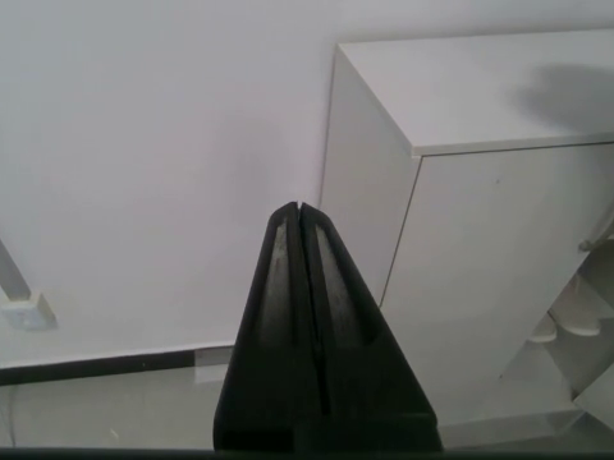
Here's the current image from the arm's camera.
| point (608, 145) z-depth | 40 centimetres |
| point (273, 22) compared to point (603, 390), nearer | point (273, 22) |
| point (372, 157) or point (4, 225) farther away | point (4, 225) |
| camera-to-point (225, 321) distance | 93 centimetres |
| true distance point (4, 225) to point (372, 157) | 60 centimetres |
| camera range to point (576, 395) | 88 centimetres |
